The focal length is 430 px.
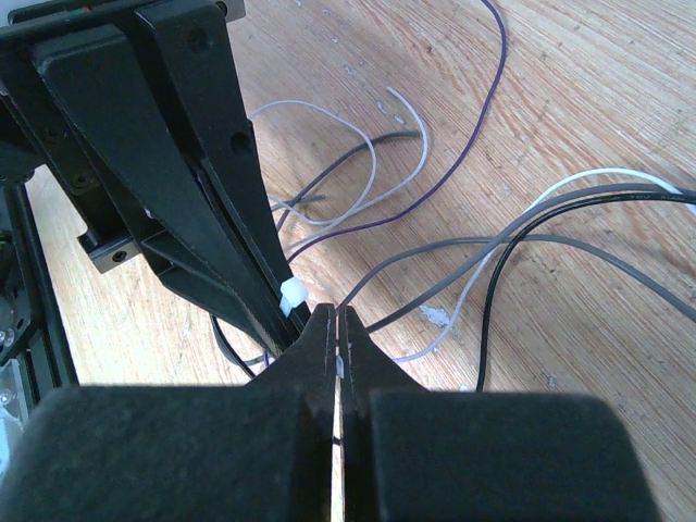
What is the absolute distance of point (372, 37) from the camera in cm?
24.9

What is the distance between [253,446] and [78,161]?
0.437 feet

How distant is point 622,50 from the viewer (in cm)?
17.9

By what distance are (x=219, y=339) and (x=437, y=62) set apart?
201 mm

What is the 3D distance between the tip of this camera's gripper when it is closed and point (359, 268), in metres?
0.076

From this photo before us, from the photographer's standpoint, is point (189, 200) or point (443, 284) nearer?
point (189, 200)

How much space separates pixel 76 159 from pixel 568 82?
0.647 feet

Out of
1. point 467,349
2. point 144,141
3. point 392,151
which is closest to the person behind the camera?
point 144,141

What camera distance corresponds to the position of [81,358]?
330 millimetres

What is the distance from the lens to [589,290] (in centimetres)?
16.8

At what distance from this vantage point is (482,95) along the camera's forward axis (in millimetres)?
207

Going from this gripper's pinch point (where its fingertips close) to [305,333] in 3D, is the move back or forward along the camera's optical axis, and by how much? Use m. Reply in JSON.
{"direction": "back", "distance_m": 0.035}

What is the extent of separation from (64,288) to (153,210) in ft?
0.988

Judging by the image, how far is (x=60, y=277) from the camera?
369mm

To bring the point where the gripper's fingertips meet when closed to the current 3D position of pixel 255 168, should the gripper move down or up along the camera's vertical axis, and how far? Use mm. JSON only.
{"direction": "up", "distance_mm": 50}

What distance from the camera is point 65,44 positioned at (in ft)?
0.350

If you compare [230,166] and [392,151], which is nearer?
[230,166]

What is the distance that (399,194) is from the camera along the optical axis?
21.9cm

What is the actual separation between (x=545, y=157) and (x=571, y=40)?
0.184 feet

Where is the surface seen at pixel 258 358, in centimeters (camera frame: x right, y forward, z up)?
(-5.3, 24.3, -5.4)

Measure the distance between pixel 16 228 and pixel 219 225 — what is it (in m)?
0.396

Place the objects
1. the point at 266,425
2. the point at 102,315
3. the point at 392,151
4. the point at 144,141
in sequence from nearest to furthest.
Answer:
the point at 266,425 → the point at 144,141 → the point at 392,151 → the point at 102,315

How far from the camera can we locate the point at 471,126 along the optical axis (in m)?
0.207

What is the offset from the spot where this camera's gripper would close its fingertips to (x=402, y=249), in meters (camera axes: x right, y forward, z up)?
(0.031, 0.063, 0.025)

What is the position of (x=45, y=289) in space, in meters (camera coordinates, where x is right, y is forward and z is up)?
(-0.272, 0.376, -0.023)

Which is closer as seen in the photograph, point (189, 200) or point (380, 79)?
point (189, 200)

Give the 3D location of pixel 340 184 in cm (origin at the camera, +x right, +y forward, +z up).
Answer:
(-0.6, 23.9, 4.4)
